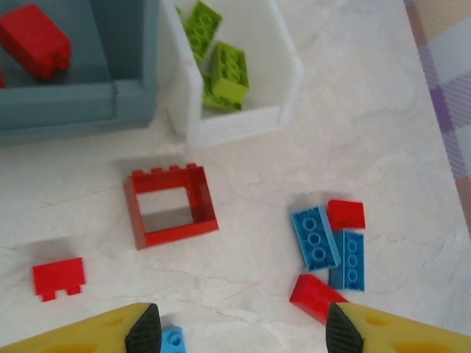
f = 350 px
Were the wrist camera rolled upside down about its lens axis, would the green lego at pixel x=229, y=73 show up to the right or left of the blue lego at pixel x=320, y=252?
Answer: right
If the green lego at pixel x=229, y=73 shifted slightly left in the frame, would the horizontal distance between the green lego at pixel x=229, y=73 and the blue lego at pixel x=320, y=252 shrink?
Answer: no
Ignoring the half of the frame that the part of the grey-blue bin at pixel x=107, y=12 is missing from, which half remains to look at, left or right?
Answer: left
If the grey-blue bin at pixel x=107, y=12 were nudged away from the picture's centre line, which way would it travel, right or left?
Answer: left
